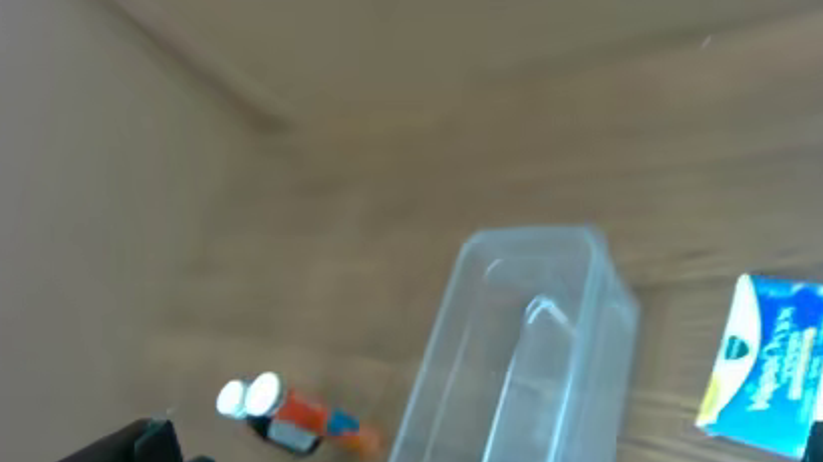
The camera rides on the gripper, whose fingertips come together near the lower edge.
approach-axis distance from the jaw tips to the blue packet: 25.7 cm
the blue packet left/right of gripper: right
